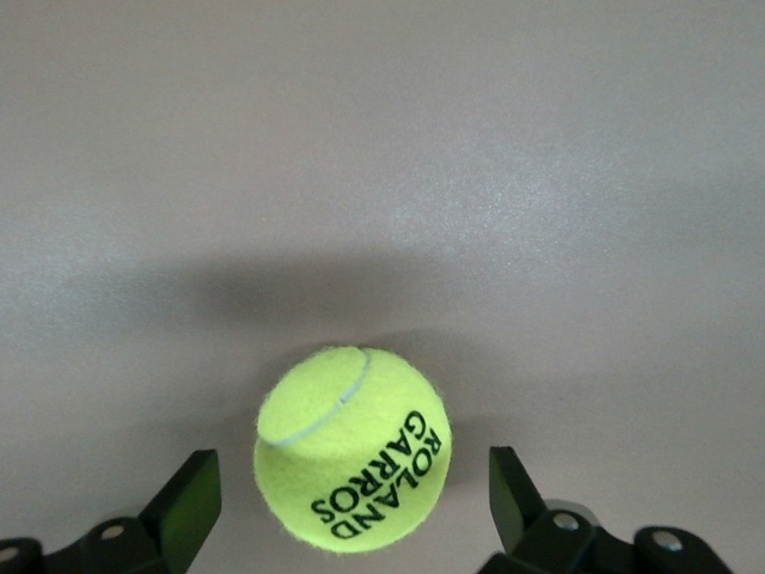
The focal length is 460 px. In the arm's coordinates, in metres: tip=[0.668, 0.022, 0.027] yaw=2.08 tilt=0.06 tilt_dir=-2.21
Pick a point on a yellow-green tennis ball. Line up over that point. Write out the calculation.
Yellow-green tennis ball: pixel (353, 449)
Where the gripper would land: (354, 457)
Error right in the picture: about 0.002 m
Error up in the picture: about 0.015 m
Picture right, in the arm's axes = (cos(yaw), sin(yaw)) = (cos(2.08), sin(2.08)) = (-0.487, 0.873)
Picture up, in the arm's axes = (-sin(yaw), cos(yaw)) = (-0.873, -0.487)
Move = error right * picture right + error up * picture up = 0.002 * (-0.487, 0.873) + 0.015 * (-0.873, -0.487) = (-0.014, -0.006) m
New position = tip + move = (0.668, 0.022) + (-0.014, -0.006) = (0.654, 0.016) m
Distance to move = sqrt((-0.014)^2 + (-0.006)^2) = 0.015 m
Lined up to begin with (within 0.02 m)? 0.015 < 0.02, so yes
